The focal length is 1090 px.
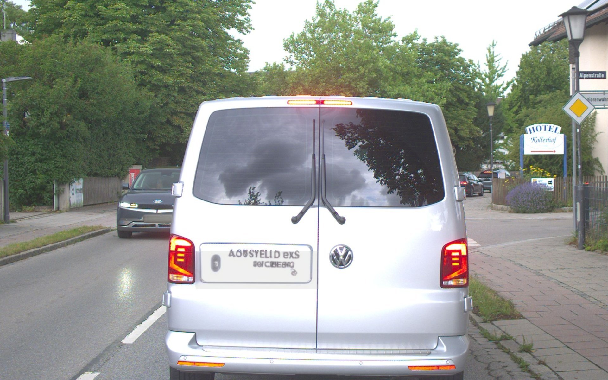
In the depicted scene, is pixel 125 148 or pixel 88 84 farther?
pixel 125 148

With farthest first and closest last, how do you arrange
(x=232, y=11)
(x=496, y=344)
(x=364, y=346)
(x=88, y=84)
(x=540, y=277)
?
(x=232, y=11) > (x=88, y=84) > (x=540, y=277) > (x=496, y=344) > (x=364, y=346)

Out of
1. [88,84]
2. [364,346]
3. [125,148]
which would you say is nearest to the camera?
[364,346]

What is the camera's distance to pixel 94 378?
7959mm

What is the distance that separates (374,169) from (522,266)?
10429 mm

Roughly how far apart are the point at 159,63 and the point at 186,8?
3.32 metres

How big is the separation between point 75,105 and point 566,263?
22051 mm

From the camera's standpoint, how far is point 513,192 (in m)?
37.0

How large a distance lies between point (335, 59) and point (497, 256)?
6185 centimetres

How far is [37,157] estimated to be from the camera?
1390 inches

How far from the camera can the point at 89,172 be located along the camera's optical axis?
37.3m

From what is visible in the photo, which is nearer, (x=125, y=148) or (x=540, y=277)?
(x=540, y=277)

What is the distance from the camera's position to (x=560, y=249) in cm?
1942

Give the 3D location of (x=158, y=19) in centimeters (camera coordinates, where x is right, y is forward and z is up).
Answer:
(-637, 4805, 732)

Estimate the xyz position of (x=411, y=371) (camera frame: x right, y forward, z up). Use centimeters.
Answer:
(61, 606, -103)

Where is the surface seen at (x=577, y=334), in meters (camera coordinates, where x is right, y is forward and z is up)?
(2.54, 9.98, -1.36)

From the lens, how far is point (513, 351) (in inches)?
365

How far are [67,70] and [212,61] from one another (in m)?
14.2

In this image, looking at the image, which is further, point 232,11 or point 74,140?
point 232,11

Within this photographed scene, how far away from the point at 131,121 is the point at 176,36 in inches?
206

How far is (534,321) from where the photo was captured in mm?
10952

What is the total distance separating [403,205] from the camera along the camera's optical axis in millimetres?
6126

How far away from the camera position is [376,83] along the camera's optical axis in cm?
7922
